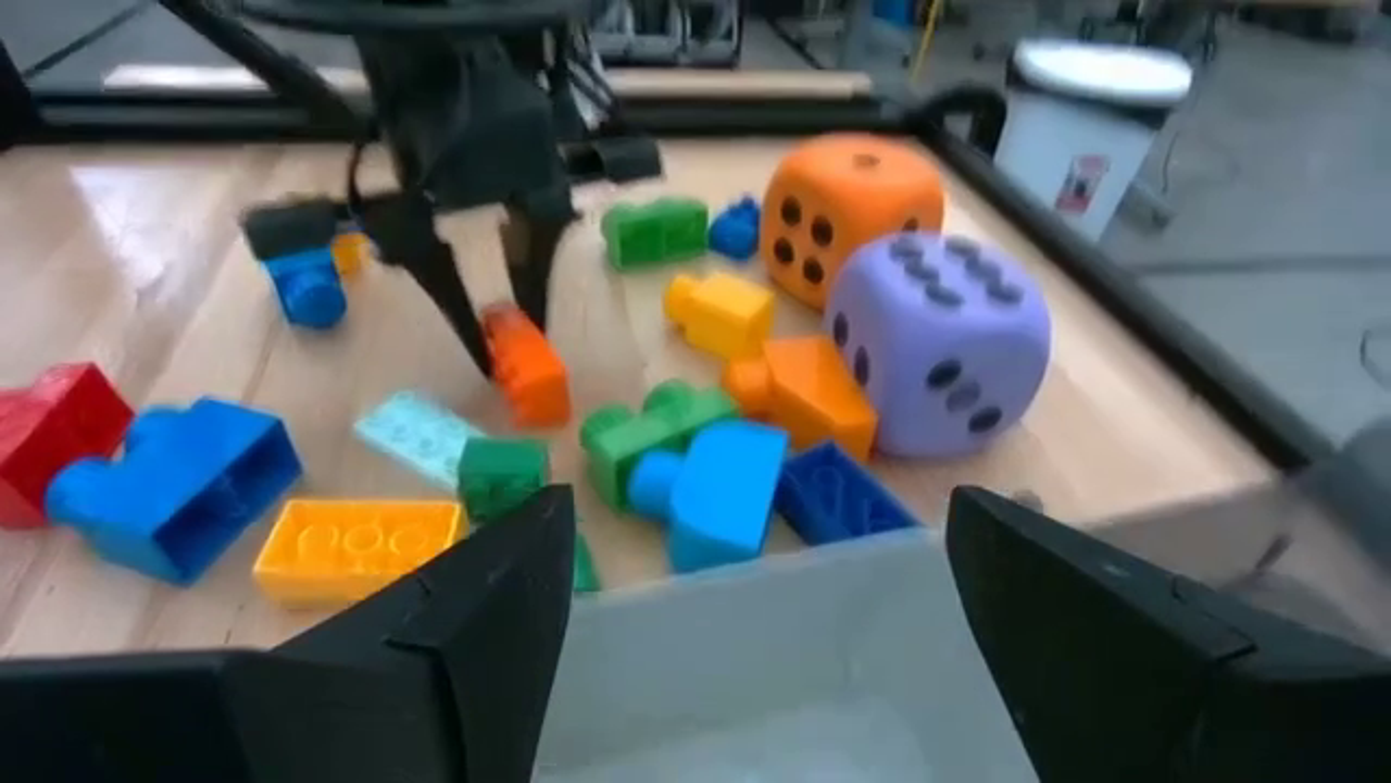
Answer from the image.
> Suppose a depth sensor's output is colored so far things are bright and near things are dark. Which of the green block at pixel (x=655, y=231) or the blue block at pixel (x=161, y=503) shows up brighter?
The green block.
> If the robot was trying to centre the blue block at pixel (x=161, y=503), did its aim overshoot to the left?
No.
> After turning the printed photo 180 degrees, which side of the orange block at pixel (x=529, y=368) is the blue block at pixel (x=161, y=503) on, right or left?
Right.
